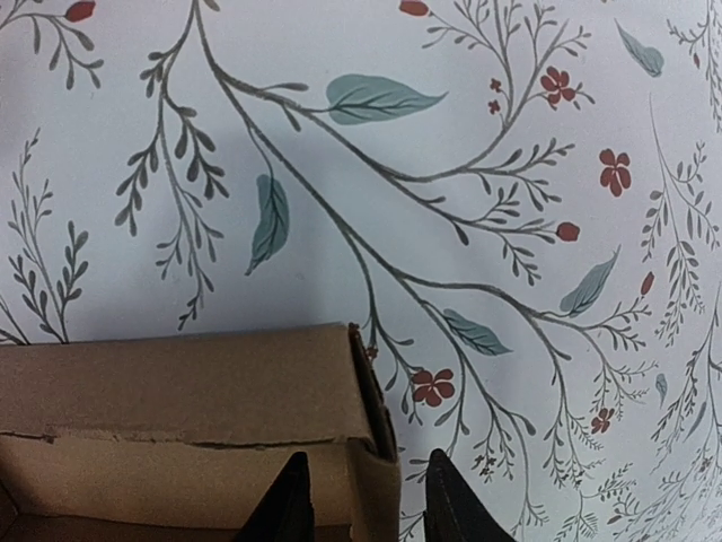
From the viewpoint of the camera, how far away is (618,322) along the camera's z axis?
0.124 meters

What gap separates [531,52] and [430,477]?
123 mm

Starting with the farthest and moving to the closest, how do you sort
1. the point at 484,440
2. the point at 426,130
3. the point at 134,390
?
the point at 484,440 → the point at 426,130 → the point at 134,390

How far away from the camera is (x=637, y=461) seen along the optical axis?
0.152 m

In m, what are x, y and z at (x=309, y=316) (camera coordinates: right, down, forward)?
(-0.015, 0.014, 0.108)

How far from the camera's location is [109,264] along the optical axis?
0.097m

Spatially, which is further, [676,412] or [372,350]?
[676,412]

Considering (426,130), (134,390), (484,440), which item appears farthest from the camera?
(484,440)

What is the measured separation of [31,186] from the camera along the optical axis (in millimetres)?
87

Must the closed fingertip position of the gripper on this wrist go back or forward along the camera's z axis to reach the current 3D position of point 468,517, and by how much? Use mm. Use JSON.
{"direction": "back", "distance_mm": 33}

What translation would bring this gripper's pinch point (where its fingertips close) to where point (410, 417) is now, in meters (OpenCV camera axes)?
(0.015, -0.003, 0.028)

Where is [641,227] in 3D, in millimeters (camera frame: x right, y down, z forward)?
(103, -15, 116)

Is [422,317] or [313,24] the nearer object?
[313,24]

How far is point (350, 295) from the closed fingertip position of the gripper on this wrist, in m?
0.048

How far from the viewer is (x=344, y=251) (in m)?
0.105

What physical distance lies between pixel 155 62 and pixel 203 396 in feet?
0.289

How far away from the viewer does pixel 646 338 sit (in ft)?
0.424

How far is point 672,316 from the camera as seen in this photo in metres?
0.129

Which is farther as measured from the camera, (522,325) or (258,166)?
(522,325)

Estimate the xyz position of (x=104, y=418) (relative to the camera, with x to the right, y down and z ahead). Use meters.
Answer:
(-0.057, 0.033, 0.068)

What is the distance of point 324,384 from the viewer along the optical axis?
0.268 ft

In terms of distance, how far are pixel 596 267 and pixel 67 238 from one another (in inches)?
6.78

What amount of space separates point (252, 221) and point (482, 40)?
0.084 meters

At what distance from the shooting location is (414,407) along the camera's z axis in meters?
0.120

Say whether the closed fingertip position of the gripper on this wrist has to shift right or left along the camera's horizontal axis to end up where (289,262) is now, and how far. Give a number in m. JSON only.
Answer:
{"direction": "left", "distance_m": 0.021}

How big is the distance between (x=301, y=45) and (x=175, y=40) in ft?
0.117

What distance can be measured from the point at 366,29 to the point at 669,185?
0.124m
